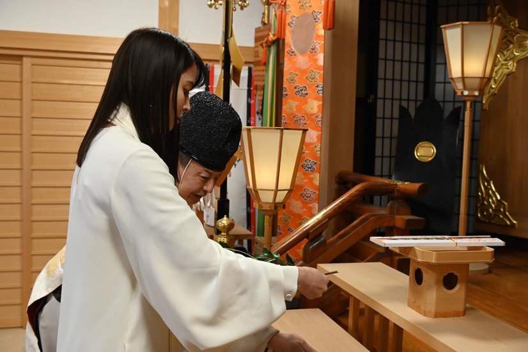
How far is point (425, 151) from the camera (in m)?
5.801
